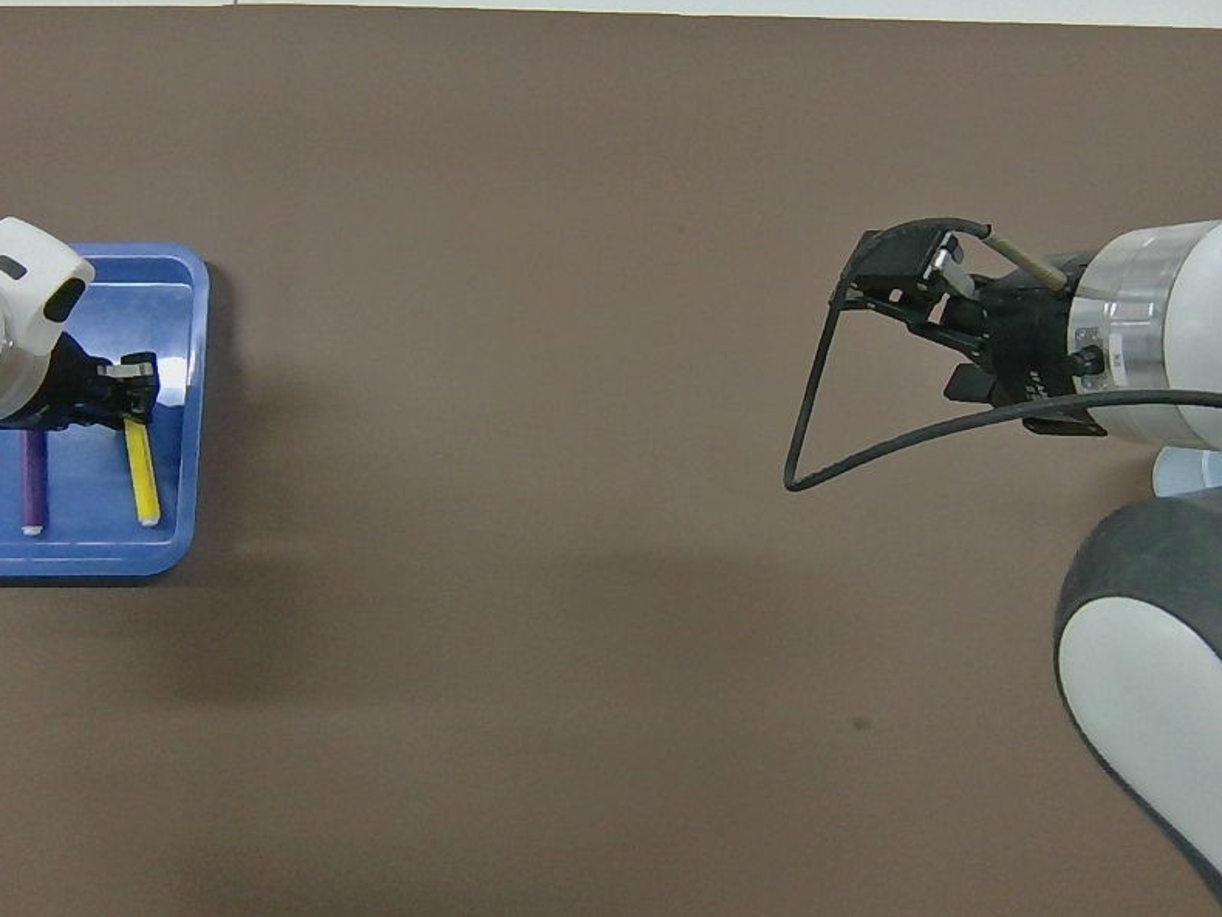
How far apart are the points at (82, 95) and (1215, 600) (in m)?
0.976
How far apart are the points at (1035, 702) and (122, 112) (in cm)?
91.6
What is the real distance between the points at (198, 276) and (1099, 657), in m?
0.785
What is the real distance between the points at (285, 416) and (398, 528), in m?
0.136
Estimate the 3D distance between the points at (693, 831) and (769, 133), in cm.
58.6
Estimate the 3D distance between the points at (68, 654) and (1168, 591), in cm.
83.8
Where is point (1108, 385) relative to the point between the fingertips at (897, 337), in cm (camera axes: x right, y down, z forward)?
4.3, 3.4, -18.6
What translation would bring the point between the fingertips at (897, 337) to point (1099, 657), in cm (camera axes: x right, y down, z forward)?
0.2, 11.9, -28.0
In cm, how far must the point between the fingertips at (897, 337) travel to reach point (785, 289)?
30.8
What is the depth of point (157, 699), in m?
0.837
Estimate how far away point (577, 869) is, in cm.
82.6
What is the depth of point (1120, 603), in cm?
31.1
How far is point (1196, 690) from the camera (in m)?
0.293
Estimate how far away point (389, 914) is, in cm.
82.0
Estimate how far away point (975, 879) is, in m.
0.831
